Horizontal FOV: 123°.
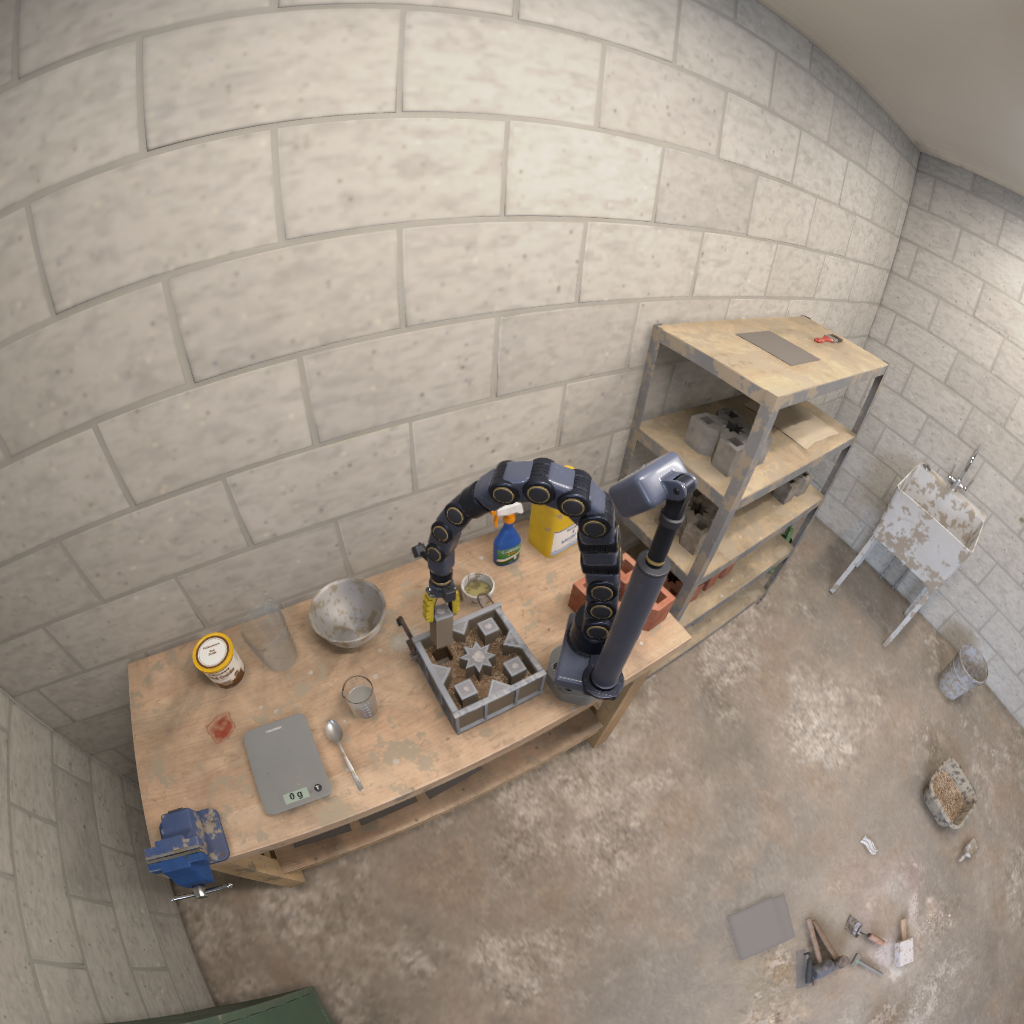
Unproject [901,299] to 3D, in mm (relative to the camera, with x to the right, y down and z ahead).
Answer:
(2278, -1243, 1932)

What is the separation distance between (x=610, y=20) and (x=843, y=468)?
9.886ft

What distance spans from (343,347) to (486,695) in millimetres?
813

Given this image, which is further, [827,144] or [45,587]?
[827,144]

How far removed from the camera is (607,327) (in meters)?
1.21

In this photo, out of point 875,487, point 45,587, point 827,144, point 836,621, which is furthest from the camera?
point 875,487

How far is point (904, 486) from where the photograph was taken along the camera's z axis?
2.10 m

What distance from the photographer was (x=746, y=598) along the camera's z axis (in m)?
2.32

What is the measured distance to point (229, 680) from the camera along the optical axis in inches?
39.11

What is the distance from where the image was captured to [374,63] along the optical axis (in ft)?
1.75

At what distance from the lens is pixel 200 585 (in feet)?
3.36

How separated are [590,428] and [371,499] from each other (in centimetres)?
69.2

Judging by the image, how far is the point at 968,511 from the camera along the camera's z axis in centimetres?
184.3

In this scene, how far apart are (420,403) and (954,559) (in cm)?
256.8

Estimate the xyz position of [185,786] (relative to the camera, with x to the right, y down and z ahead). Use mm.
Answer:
(-768, 646, 804)

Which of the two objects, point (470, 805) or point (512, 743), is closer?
point (512, 743)

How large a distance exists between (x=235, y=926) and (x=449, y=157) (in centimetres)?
244.7

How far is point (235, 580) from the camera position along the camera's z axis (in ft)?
3.54

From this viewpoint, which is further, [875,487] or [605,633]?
[875,487]

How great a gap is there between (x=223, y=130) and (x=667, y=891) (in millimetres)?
2477

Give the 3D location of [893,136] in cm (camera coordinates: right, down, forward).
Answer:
(181.1, -178.3, 122.1)

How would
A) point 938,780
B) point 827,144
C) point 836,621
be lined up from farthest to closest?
point 836,621
point 938,780
point 827,144

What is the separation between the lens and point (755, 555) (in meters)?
2.07
